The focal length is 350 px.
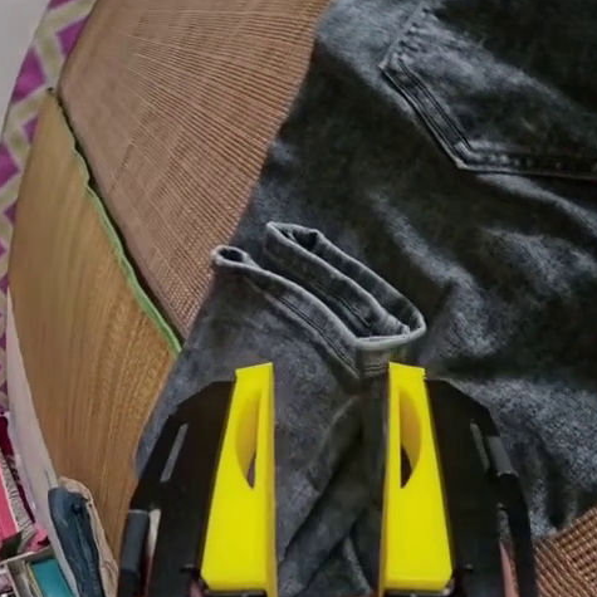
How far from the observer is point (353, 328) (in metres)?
0.216

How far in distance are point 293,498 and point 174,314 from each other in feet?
0.755

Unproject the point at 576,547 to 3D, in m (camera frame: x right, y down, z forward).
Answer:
(0.153, 0.130, 0.124)

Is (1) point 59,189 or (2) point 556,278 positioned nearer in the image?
(2) point 556,278

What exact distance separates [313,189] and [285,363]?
0.393 feet

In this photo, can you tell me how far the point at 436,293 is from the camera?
18.6 cm

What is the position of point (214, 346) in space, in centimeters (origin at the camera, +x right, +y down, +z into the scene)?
(-7.0, 3.8, 28.8)

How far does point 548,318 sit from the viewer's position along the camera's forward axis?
0.476ft

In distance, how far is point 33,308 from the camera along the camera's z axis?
966mm

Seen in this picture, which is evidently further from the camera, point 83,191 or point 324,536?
point 83,191

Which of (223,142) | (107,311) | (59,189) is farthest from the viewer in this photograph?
(59,189)

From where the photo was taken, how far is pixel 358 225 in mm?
219

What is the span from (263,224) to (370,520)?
22.3cm

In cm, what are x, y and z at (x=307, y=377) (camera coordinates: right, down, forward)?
(0.5, 5.0, 22.4)

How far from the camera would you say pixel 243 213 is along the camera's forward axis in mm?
282

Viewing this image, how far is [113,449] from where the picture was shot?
503 millimetres

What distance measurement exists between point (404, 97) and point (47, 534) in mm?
2357

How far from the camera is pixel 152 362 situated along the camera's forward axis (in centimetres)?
39.6

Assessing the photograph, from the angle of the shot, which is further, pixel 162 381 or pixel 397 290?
pixel 162 381

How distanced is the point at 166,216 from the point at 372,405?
0.317 m

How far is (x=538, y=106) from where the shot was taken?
140mm

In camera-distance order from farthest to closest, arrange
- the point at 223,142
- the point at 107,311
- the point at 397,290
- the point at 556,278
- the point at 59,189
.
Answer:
the point at 59,189 > the point at 107,311 > the point at 223,142 > the point at 397,290 > the point at 556,278

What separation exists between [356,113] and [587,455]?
232 mm
